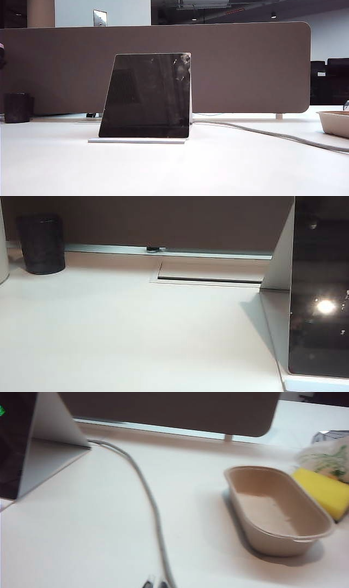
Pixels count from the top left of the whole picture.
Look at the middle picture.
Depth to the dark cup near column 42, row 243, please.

Approximately 61.5 centimetres.

